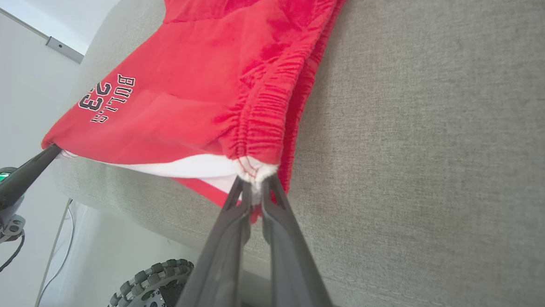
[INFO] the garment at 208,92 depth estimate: 18.5 centimeters
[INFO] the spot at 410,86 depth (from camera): 13.4 centimeters
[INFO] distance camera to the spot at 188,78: 20.8 centimeters
